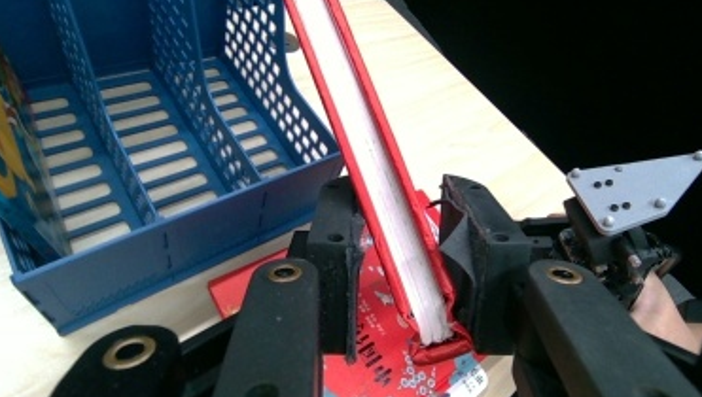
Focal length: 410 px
| deeper of the flat book seen at (392, 365) and the rack seen at (154, 154) | The rack. |
| deeper of the spot at pixel (589, 203) and the spot at pixel (421, 373) | The spot at pixel (421, 373). |
| deeper of the spot at pixel (105, 269) and the spot at pixel (252, 210) | The spot at pixel (252, 210). |
| deeper of the spot at pixel (216, 316) and the spot at pixel (330, 280) | The spot at pixel (216, 316). |
| camera-to-spot at pixel (36, 335) distance | 12 in. |
